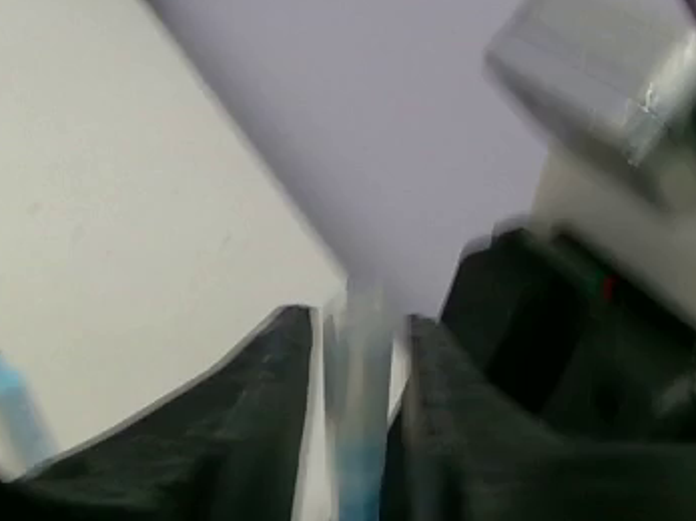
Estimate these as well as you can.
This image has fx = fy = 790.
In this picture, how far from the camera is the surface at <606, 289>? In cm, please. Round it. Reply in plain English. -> About 16 cm from the camera.
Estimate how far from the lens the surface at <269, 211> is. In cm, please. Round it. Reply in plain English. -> It's 78 cm away.
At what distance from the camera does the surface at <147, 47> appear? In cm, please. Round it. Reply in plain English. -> It's roughly 83 cm from the lens.
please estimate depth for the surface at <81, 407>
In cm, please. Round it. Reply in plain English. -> It's 53 cm away.
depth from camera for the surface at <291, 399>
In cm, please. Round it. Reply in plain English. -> Estimated at 13 cm.
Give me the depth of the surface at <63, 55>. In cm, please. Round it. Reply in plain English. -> About 74 cm from the camera.
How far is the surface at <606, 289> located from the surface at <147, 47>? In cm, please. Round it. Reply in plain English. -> Roughly 76 cm in a straight line.
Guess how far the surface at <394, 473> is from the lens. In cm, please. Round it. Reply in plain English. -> Around 17 cm.
